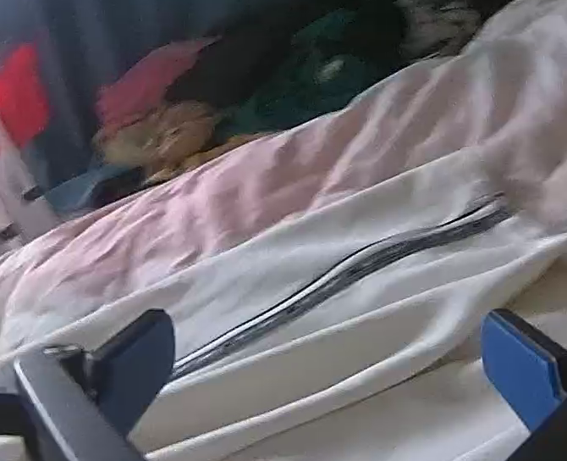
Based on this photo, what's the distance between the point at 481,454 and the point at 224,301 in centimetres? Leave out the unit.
26.4
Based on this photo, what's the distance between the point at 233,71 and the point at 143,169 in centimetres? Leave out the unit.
30.5
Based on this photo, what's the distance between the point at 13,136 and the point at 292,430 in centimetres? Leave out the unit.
113.4
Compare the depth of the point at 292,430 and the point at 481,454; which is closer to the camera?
point at 481,454
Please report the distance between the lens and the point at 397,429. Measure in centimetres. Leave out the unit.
34.4
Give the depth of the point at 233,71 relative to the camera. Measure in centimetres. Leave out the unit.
142.2
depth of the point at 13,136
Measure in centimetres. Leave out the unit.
128.4
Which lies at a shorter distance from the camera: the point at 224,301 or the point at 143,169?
point at 224,301
